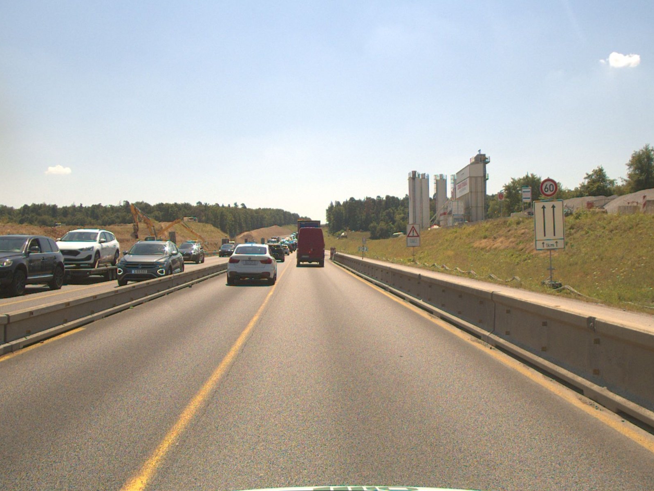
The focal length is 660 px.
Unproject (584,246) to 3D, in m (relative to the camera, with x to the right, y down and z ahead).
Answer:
(13.99, 0.08, 35.80)

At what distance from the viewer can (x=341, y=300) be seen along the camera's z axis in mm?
18616

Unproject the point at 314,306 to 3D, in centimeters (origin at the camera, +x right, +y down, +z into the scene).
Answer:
(-33, 147, 1662)

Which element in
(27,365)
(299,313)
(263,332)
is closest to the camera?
(27,365)

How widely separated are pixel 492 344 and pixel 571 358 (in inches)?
110

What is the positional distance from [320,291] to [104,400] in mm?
15699

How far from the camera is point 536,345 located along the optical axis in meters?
8.69

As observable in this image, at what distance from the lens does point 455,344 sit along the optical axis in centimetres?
1037

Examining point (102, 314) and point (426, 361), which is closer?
point (426, 361)

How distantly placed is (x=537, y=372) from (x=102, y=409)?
16.7ft

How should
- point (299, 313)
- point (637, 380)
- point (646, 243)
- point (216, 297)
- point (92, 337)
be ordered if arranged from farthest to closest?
point (646, 243) > point (216, 297) > point (299, 313) > point (92, 337) > point (637, 380)

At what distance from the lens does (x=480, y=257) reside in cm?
4837

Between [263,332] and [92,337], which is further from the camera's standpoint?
[263,332]

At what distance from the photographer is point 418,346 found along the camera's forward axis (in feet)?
33.2

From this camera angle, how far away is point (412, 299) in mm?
17815

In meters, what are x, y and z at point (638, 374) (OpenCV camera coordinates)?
(2.86, 1.13, 6.05)

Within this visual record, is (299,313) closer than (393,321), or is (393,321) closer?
(393,321)

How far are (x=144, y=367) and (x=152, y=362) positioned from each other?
12.1 inches

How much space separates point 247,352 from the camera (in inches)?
371

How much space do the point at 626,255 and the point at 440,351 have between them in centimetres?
2402

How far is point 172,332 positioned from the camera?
11.4 metres

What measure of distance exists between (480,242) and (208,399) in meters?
49.5

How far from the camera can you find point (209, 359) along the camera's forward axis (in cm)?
876
